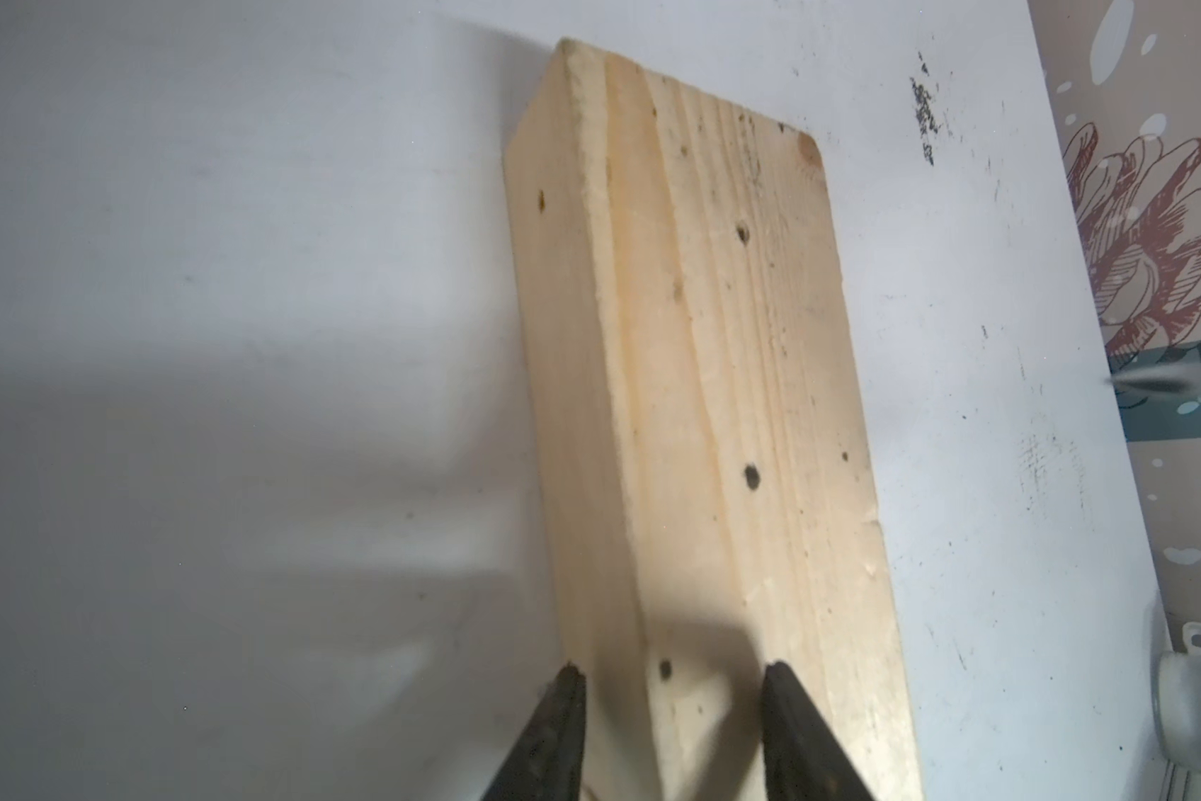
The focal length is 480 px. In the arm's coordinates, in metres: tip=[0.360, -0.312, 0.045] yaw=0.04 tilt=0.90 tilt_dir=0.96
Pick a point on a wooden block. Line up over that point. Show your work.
Wooden block: pixel (698, 411)
Spot straight below the gripper: (670, 685)
Gap right in the picture: about -0.002 m
Gap up in the picture: about 0.050 m
Picture right, in the arm's axes = (cos(yaw), sin(yaw)) = (cos(0.04), sin(0.04)) = (0.999, 0.040)
Picture up, in the arm's axes = (-sin(yaw), cos(yaw)) = (-0.040, 0.999)
Move = gap right * picture right + gap up * picture up = -0.002 * (0.999, 0.040) + 0.050 * (-0.040, 0.999) = (-0.004, 0.050) m
Goal = tip + move = (0.360, -0.312) + (-0.004, 0.050) = (0.356, -0.262) m
Distance to move = sqrt((-0.004)^2 + 0.050^2) = 0.050 m
Already lined up (within 0.02 m)? 0.050 >= 0.02, so no
